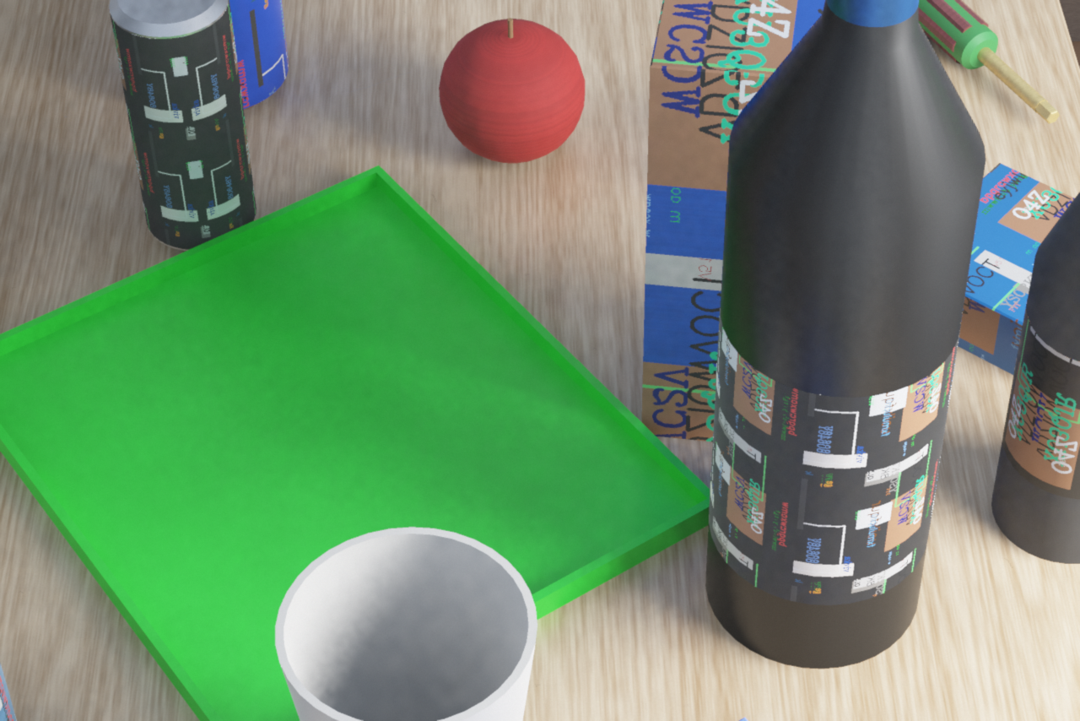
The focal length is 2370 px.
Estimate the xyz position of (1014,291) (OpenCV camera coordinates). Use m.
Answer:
(0.211, -0.031, 1.054)

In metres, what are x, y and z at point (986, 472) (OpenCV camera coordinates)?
(0.193, 0.048, 1.021)

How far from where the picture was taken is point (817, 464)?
0.86 meters

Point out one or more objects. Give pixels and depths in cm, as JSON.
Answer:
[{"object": "screwdriver", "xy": [975, 47], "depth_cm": 120.5}]

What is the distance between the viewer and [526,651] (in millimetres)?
811

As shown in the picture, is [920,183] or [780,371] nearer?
[920,183]

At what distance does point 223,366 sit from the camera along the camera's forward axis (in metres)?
1.07

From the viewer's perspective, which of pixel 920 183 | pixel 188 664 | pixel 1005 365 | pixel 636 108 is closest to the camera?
pixel 920 183

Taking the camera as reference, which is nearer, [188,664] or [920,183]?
[920,183]

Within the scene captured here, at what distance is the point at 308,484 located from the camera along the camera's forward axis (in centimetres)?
101.8

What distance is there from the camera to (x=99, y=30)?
4.120 feet

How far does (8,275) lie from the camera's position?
112.0 cm

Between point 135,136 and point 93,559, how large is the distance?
217 mm

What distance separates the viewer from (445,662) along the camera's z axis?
887 millimetres

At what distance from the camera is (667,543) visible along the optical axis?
3.252ft

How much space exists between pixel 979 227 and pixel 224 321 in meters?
0.35

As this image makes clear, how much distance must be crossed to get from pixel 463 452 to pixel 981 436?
0.23 metres

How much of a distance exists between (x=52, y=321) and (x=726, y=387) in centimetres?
36.0
